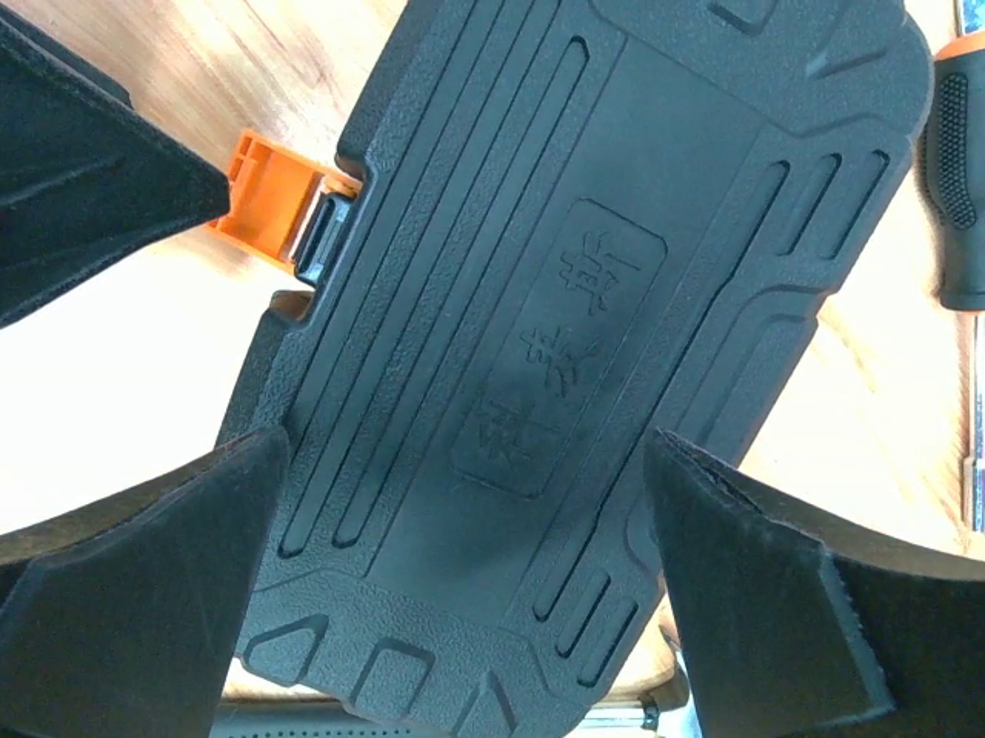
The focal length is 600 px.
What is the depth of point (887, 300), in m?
0.238
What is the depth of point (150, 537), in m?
0.090
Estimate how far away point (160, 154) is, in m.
0.144
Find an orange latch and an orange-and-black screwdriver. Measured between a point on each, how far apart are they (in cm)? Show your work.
Orange latch: pixel (274, 185), depth ≈ 19.3 cm
Orange-and-black screwdriver: pixel (956, 126), depth ≈ 20.6 cm
Gap in the image plane ≈ 23.3 cm
Depth gap = 20.6 − 19.3 = 1.3 cm
Distance = √(gap in the image plane² + depth gap²) = √(23.3² + 1.3²) = 23.3 cm
